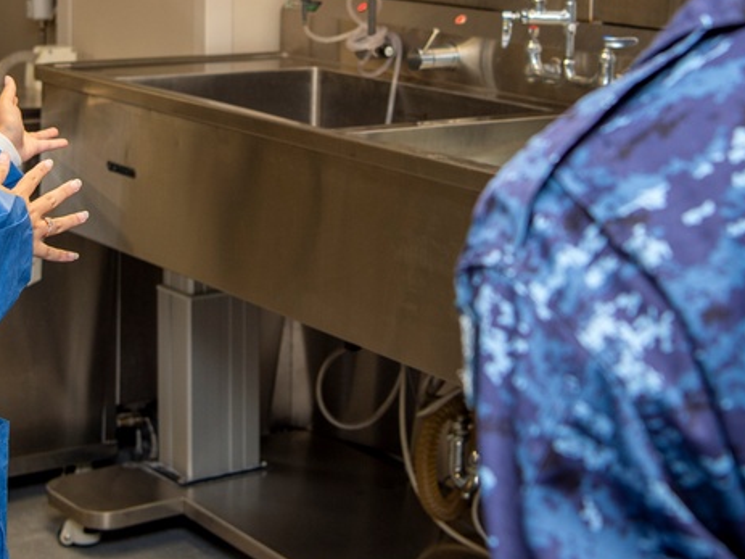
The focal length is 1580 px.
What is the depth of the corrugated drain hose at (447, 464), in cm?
316.4
